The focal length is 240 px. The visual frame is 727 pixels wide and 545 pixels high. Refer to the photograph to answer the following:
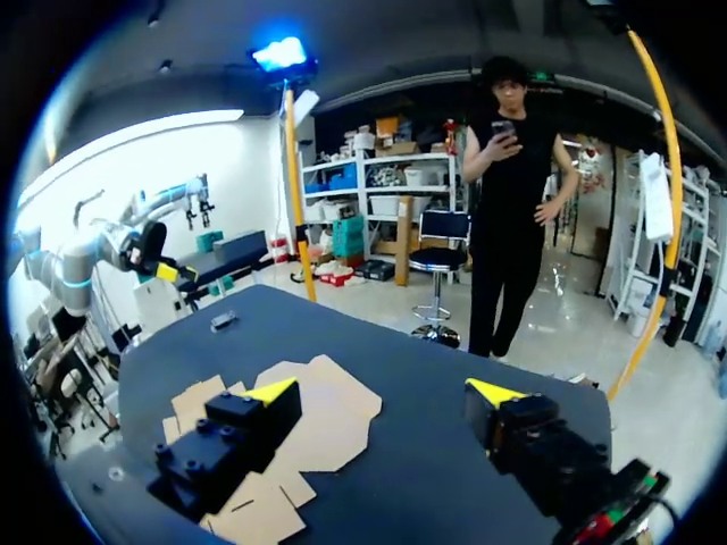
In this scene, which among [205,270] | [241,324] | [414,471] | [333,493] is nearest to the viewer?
[333,493]

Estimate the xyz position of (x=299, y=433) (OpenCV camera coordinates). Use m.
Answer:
(-0.127, 0.222, 0.311)

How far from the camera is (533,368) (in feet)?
4.36

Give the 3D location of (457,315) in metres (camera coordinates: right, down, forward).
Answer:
(0.682, 0.205, 2.021)

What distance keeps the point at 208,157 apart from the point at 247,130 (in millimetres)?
753

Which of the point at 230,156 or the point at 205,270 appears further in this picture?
the point at 230,156

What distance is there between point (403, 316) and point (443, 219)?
89.8 centimetres

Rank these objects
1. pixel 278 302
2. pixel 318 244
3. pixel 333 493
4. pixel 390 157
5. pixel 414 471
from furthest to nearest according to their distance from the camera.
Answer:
pixel 318 244 > pixel 390 157 > pixel 278 302 > pixel 414 471 > pixel 333 493

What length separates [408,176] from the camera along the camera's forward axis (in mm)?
2396

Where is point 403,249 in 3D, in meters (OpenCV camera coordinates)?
(0.251, -0.450, 2.477)

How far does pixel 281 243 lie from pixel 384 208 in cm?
185.3

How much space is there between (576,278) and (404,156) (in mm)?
2891

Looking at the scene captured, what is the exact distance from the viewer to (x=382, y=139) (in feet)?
7.83

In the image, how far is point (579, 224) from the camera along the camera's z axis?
3255 mm

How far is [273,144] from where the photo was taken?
291.2cm

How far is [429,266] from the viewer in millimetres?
1302

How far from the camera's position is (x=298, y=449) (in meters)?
0.28

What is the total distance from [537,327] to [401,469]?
1.99 m

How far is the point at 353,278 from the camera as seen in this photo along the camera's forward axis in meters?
2.85

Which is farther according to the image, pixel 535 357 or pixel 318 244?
pixel 318 244

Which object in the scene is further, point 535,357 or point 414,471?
point 535,357

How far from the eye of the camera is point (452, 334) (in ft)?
5.71

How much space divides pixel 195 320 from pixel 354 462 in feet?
2.36
